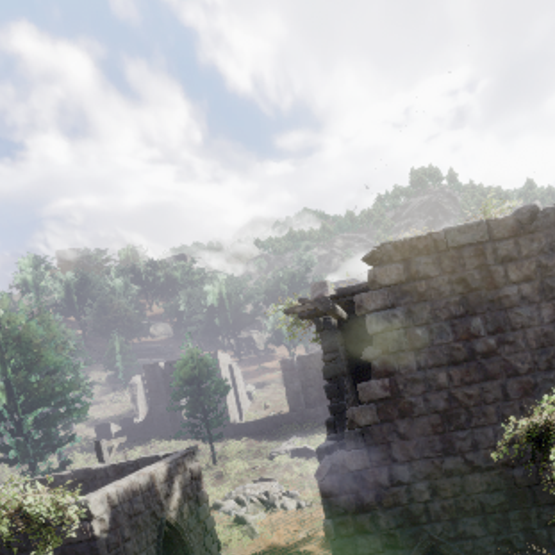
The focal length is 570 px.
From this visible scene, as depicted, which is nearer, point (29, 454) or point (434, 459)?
point (434, 459)

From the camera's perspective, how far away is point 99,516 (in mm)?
11803

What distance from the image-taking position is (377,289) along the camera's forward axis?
10684 mm

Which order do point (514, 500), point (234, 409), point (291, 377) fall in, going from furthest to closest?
1. point (234, 409)
2. point (291, 377)
3. point (514, 500)

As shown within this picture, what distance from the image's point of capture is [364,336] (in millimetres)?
16126

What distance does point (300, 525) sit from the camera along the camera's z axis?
2222 centimetres

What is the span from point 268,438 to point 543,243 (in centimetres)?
3582

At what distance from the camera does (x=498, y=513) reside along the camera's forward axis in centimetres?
965

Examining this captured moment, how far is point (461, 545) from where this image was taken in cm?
973

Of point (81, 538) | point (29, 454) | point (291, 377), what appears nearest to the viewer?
point (81, 538)

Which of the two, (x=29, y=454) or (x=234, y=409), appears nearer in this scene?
(x=29, y=454)

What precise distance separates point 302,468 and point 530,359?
76.2 feet

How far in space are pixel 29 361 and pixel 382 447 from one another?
2246 cm

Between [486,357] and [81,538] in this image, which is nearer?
[486,357]

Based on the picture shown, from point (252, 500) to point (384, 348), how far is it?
1807 centimetres

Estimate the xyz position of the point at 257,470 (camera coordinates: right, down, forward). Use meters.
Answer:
(-1.19, 11.43, 32.65)

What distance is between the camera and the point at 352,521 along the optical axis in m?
10.3

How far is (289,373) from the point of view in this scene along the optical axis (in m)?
45.9

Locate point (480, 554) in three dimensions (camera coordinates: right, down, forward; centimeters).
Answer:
(382, 521, 963)

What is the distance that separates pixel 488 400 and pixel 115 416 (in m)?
55.8

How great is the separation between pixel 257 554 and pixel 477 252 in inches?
598

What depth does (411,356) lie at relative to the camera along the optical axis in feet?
34.1

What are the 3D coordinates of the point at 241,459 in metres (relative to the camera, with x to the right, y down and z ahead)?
(-2.34, 11.94, 36.30)
